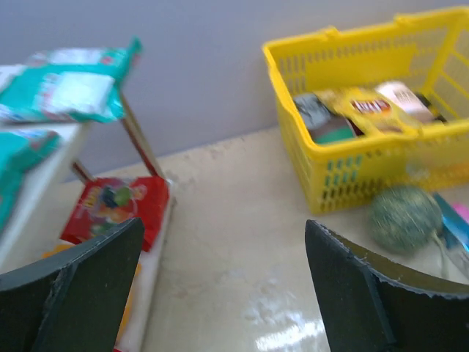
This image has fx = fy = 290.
Prompt: Would telling the robot to swing its gripper leftward in the camera frame send it away from it or toward it, with respect to the green ball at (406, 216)?
Response: away from it

Prompt: After a horizontal flip of this photo, the green ball would be on which side of the gripper: left or right?
Response: left

Prompt: Suppose another picture is butted against this photo's left edge. Is the red candy bag at (110, 201) nearer that shared border than the opposite edge?
Response: yes

